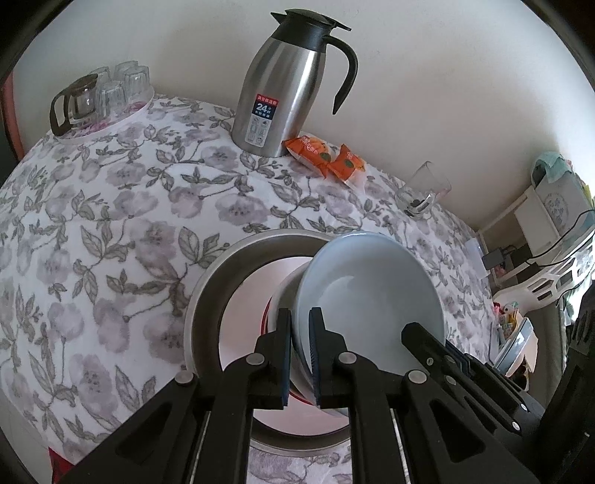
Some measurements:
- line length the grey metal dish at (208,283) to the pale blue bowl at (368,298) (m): 0.136
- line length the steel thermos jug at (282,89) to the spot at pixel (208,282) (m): 0.290
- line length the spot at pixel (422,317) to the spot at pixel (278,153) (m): 0.358
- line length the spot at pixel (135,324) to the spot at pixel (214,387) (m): 0.195
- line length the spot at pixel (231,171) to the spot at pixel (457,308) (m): 0.509
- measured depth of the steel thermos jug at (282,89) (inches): 10.9
